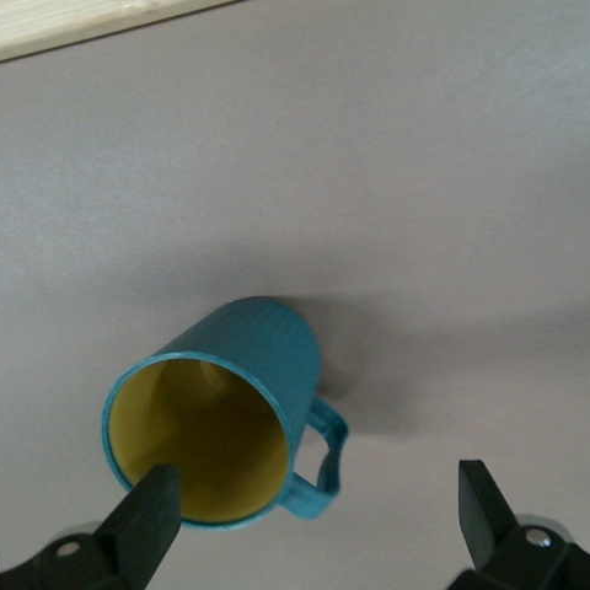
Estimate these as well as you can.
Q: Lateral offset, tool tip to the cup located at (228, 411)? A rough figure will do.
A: That's 6 cm left.
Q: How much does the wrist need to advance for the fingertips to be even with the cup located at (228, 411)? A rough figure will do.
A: About 11 cm.
